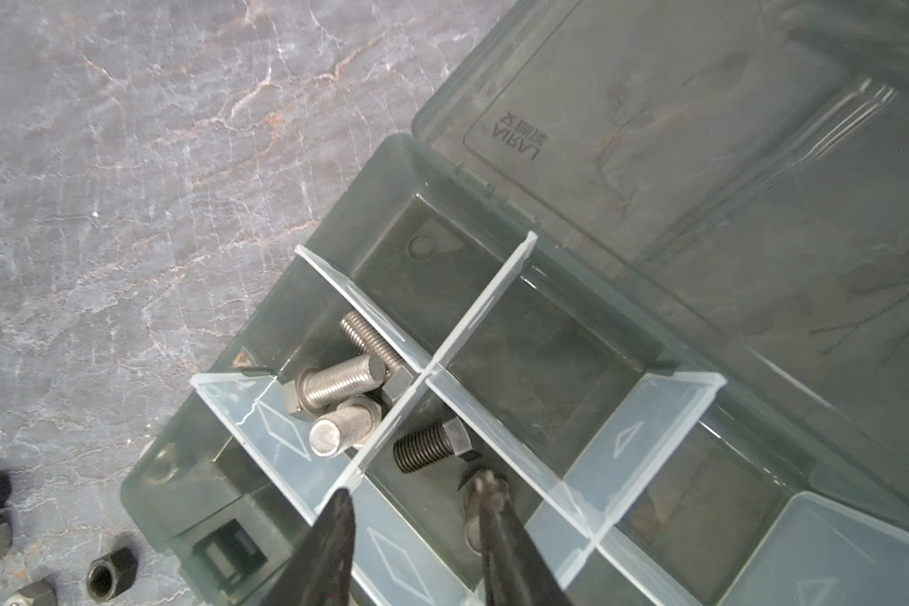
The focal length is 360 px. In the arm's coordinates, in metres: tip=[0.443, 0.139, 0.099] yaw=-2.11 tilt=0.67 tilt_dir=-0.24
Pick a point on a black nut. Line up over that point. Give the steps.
Black nut: pixel (110, 578)
Spot straight below the gripper: (444, 454)
Error right in the image ≈ -0.195 m
Error up in the image ≈ -0.075 m
Image right, in the arm's axes = (cos(yaw), sin(yaw)) = (cos(-2.11), sin(-2.11)) = (-0.513, -0.858)
Image up, in the arm's axes = (-sin(yaw), cos(yaw)) = (0.858, -0.513)
Move = error right * image right + error up * image up = -0.195 * (-0.513, -0.858) + (-0.075) * (0.858, -0.513) = (0.036, 0.206) m
Goal = tip + move = (0.443, 0.139) + (0.036, 0.206) = (0.479, 0.345) m
Distance to move = sqrt(0.036^2 + 0.206^2) = 0.209 m
Lined up to begin with (within 0.02 m)? 0.209 >= 0.02, so no
